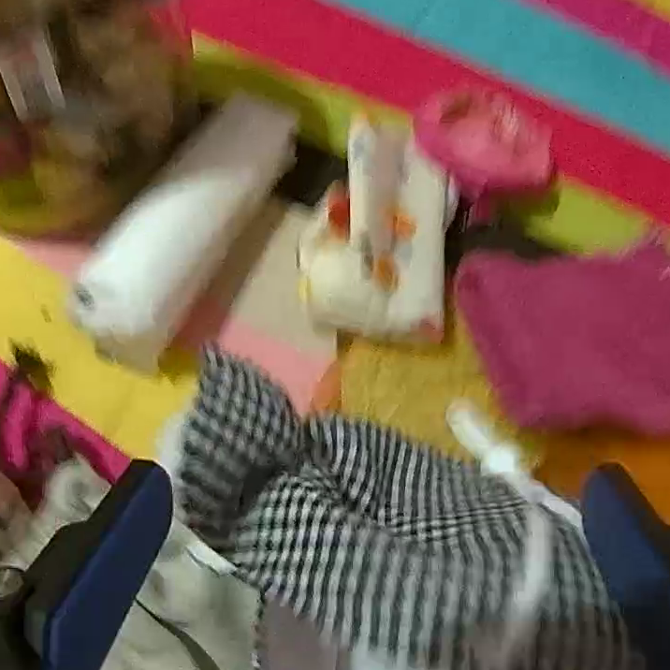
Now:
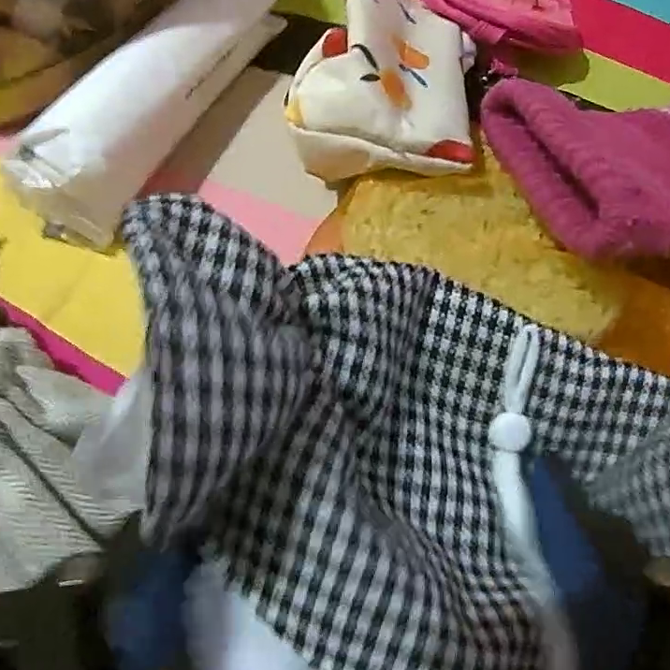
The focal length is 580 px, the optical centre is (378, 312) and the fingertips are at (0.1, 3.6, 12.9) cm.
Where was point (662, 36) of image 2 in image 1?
[635, 153]
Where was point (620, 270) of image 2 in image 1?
[543, 433]
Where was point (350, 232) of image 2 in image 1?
[346, 389]
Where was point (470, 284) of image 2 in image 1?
[433, 433]
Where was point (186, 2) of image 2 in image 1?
[209, 135]
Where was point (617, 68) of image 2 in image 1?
[587, 195]
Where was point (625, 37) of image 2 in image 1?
[599, 159]
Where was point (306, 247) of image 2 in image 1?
[313, 394]
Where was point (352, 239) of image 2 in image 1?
[347, 395]
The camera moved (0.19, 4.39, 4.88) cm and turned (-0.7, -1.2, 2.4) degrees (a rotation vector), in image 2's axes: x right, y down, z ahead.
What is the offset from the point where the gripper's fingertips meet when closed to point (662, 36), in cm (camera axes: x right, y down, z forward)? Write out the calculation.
In image 1: (635, 153)
Lens distortion: too large to triangulate
Depth ≈ 25.0 cm
Right of the camera ≈ 14.8 cm
Down from the camera ≈ -14.4 cm
From the fingertips = (right, down, depth) − fingertips = (14.8, -14.4, 25.0) − (0.1, 3.6, 12.9) = (14.7, -18.0, 12.1) cm
If I closed now, would that point be between the fingertips? no
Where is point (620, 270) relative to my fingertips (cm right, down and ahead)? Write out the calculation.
In image 1: (543, 433)
Lens distortion: noticeable, but triangulation still works here
Without the rotation = (543, 433) rotated by (0.7, 1.2, -2.4) degrees = (561, 419)
Shift in y = 419 − 270 = 149 px
Pixels from centre = 419 − 312 = 107 px
Depth = (focal length × move down − pixels from centre × move ahead) / shift = (580 × 4.39 − 107 × 4.88) / 149 = (2546.2 − 522.16) / 149 = 2024.04 / 149 = 13.6 cm
Right of the camera ≈ 6.1 cm
Down from the camera ≈ -1.0 cm
From the fingertips = (right, down, depth) − fingertips = (6.1, -1.0, 13.6) − (0.1, 3.6, 12.9) = (6.0, -4.6, 0.7) cm
If I closed now, would that point be between the fingertips? no
